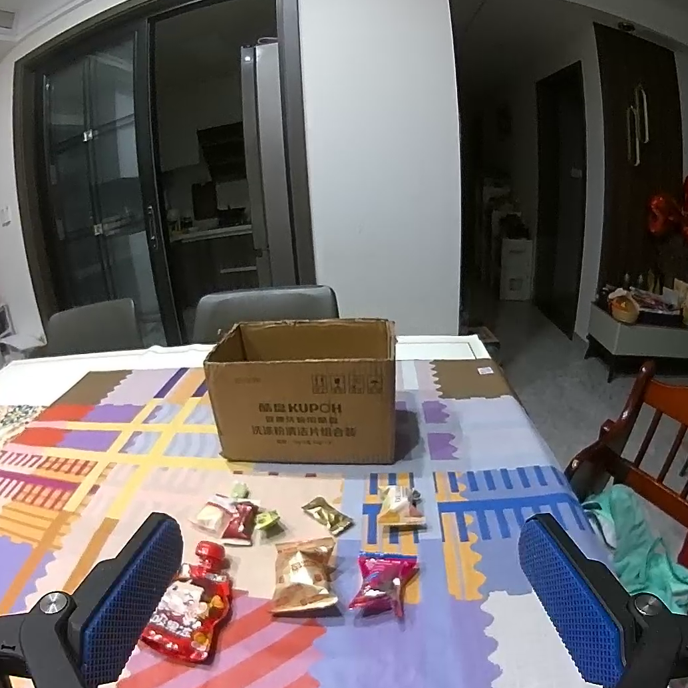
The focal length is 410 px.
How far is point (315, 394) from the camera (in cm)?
47.7
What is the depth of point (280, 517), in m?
0.457
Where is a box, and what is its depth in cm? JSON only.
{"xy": [303, 402], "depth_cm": 48.3}
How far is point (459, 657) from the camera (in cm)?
29.0
